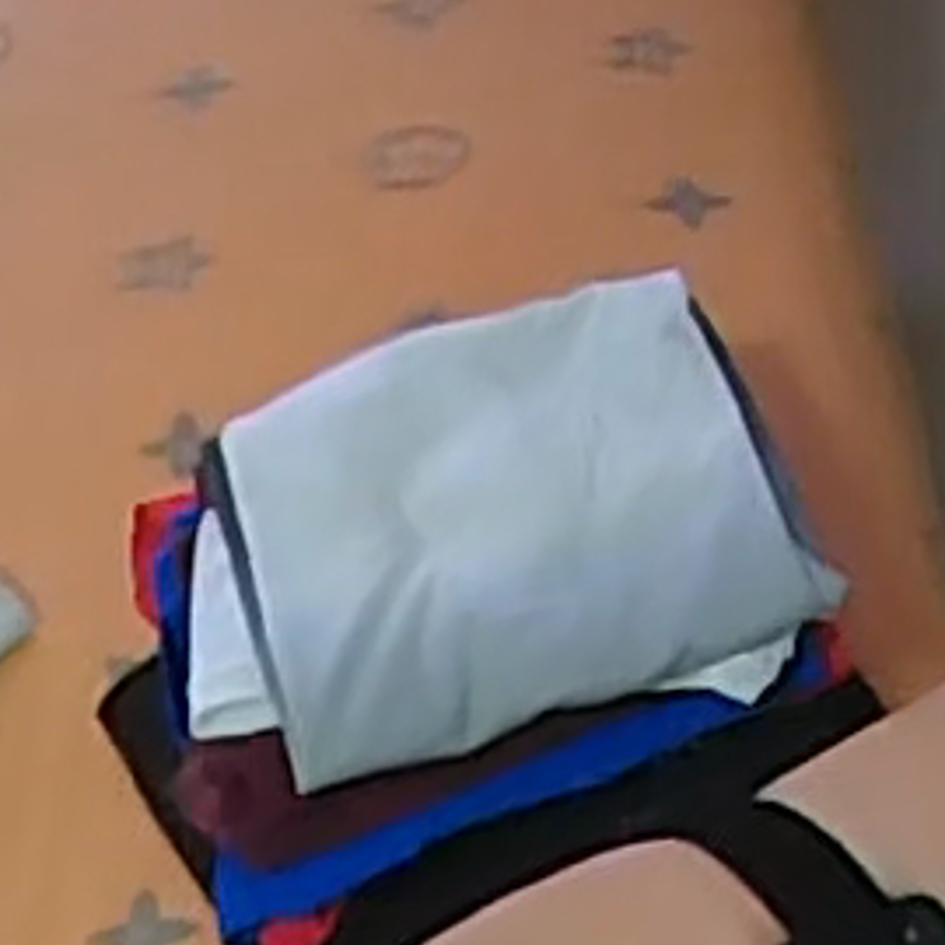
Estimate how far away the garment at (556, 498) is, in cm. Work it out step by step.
Edges: (189, 725), (843, 586)
Physical span ≈ 29.3 cm
Apparent span = √((843 - 189)² + (725 - 586)²) = 669 px
Focal length ≈ 2200 px
Distance from the camera = focal length · physical span / apparent span = 2200 · 29.3 / 669 = 96.4 cm
